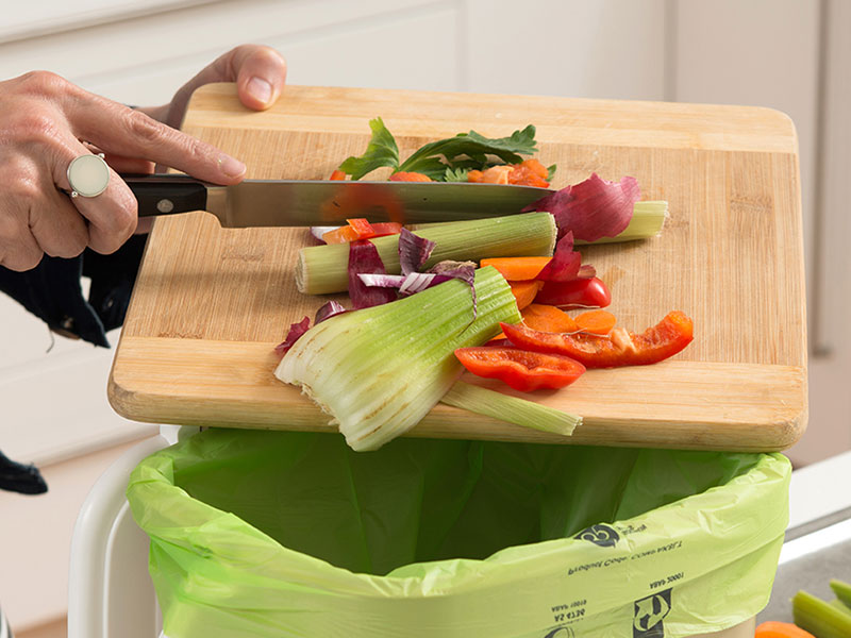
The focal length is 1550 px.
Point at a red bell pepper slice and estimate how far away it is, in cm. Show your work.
Location: (611, 345)
Endpoints: (513, 342), (691, 338)
Apparent size = √((691 - 513)² + (342 - 338)²) = 178 px
Actual size ≈ 8.9 cm
Distance = focal length × actual size / apparent size = 1550 × 8.9 / 178 = 77.5 cm
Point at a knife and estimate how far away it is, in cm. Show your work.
Location: (326, 199)
Endpoints: (137, 199), (549, 192)
Apparent size = √((549 - 137)² + (199 - 192)²) = 412 px
Actual size ≈ 22.3 cm
Distance = focal length × actual size / apparent size = 1550 × 22.3 / 412 = 83.9 cm
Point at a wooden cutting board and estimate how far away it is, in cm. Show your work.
Location: (683, 270)
Endpoints: (140, 275), (800, 265)
Apparent size = √((800 - 140)² + (275 - 265)²) = 660 px
Actual size ≈ 35.1 cm
Distance = focal length × actual size / apparent size = 1550 × 35.1 / 660 = 82.4 cm
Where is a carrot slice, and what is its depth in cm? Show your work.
Location: (517, 267)
Endpoints: (481, 265), (548, 263)
Apparent size = √((548 - 481)² + (265 - 263)²) = 67 px
Actual size ≈ 3.5 cm
Distance = focal length × actual size / apparent size = 1550 × 3.5 / 67 = 81.0 cm
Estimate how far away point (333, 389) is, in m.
0.736
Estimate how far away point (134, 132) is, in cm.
84.1
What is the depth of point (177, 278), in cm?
82.6
